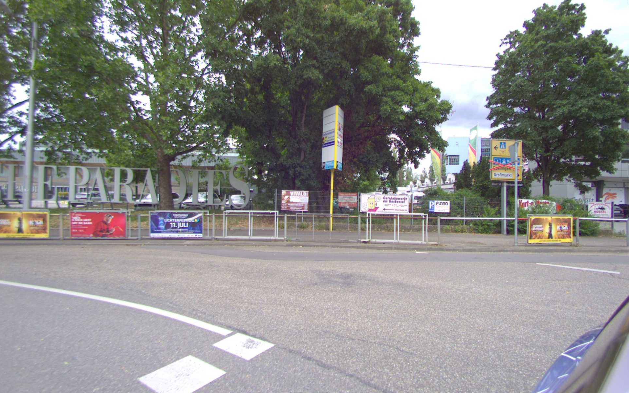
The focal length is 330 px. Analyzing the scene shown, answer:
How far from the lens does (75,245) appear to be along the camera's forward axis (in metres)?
10.6

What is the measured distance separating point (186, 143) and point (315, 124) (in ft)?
25.2

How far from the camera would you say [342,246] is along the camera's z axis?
34.8ft

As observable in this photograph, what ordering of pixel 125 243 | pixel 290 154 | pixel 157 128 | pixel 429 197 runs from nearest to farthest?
pixel 125 243, pixel 157 128, pixel 290 154, pixel 429 197

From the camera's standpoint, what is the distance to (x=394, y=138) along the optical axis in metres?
20.0

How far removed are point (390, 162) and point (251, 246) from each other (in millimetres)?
11256

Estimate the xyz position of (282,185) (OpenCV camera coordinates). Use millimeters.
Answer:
(-1599, -513, 16257)

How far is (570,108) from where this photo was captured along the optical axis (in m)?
14.4

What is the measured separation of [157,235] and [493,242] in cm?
1164

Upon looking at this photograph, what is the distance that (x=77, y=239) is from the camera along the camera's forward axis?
36.7 ft

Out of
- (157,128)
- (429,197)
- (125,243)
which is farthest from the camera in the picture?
(429,197)

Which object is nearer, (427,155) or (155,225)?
(155,225)

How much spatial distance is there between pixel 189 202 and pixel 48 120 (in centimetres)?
1116

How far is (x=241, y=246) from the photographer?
10.4m

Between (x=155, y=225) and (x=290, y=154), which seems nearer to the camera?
(x=155, y=225)

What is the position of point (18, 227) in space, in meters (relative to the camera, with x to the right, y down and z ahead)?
(-10.03, 1.00, 10.91)

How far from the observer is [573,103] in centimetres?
1572

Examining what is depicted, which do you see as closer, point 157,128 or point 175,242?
point 175,242

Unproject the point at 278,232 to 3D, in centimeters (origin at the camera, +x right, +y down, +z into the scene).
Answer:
(-147, 138, 1318)

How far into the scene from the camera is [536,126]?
53.5 feet

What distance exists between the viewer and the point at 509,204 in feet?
50.1

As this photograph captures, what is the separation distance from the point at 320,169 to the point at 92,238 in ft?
31.4

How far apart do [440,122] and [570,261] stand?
8332 millimetres
